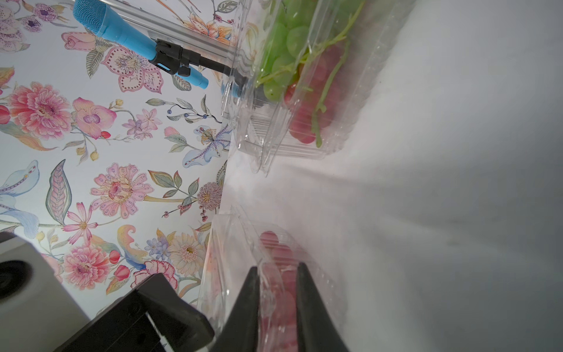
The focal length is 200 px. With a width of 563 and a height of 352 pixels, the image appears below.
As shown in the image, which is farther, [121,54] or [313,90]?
[121,54]

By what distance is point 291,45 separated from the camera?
0.120 m

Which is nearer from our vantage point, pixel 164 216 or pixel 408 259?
pixel 408 259

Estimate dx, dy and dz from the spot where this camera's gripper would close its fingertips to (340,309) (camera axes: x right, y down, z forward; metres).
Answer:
(0.040, 0.030, 0.026)

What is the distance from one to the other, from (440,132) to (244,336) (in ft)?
0.343

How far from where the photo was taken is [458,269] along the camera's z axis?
7.4 centimetres

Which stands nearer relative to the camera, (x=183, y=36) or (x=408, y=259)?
(x=408, y=259)

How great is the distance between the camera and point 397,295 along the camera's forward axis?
0.092m

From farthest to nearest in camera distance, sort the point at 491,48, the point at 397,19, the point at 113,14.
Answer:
the point at 113,14, the point at 397,19, the point at 491,48

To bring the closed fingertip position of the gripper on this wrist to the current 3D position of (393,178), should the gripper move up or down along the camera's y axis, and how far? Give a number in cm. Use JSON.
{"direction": "up", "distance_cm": 4.6}

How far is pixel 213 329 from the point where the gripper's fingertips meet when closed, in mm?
62

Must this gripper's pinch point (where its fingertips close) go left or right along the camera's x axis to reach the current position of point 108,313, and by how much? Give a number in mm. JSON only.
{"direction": "left", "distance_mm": 116}

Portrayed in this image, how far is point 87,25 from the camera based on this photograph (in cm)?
30.5

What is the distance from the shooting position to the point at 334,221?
0.138m

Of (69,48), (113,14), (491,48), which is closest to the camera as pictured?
(491,48)

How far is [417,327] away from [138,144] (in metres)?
0.695

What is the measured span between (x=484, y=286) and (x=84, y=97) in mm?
777

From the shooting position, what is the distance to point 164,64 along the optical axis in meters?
0.389

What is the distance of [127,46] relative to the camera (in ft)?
1.135

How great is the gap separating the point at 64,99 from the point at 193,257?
0.548m

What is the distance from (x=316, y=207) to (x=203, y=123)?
1.917 feet

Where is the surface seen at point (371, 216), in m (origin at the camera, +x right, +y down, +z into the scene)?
(0.054, 0.025, 0.111)

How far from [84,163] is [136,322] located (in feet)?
1.927

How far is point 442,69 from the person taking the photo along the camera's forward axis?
8.7cm

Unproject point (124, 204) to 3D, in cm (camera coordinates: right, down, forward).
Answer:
(-44.4, 9.9, 58.1)

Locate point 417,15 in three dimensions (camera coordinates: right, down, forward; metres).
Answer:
(0.074, -0.074, 0.101)

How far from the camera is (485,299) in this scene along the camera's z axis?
0.066m
